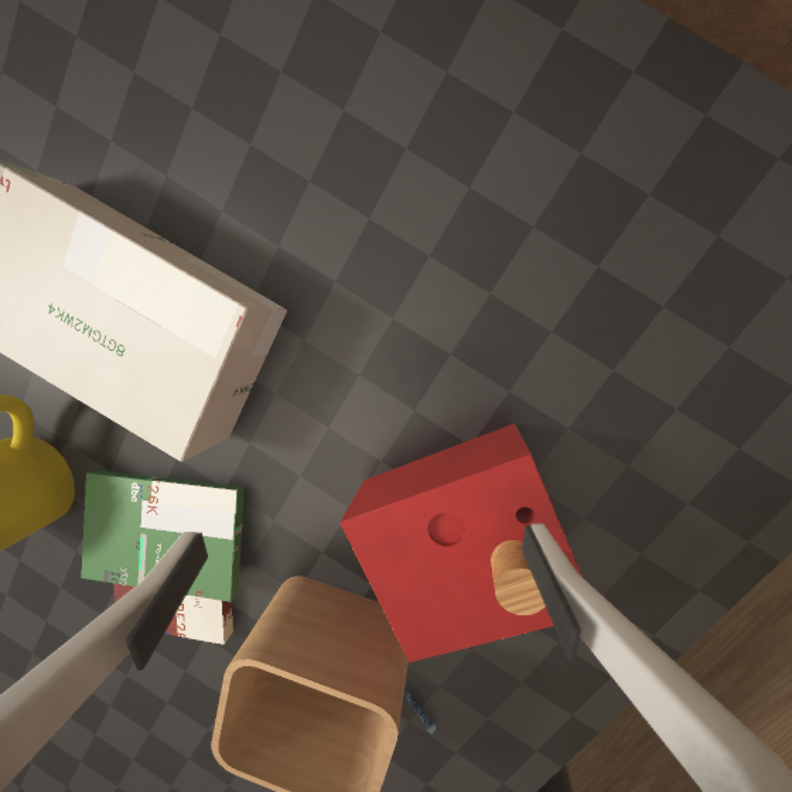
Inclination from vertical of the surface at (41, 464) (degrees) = 4
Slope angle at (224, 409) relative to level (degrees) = 90
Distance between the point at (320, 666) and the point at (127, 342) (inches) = 8
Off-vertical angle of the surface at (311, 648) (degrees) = 0
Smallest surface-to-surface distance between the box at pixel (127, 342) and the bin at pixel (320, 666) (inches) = 4
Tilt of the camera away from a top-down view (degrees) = 14
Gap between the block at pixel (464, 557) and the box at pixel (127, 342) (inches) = 3
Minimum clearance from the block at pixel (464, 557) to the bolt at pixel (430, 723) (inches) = 3
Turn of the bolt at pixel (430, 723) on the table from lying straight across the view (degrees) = 54
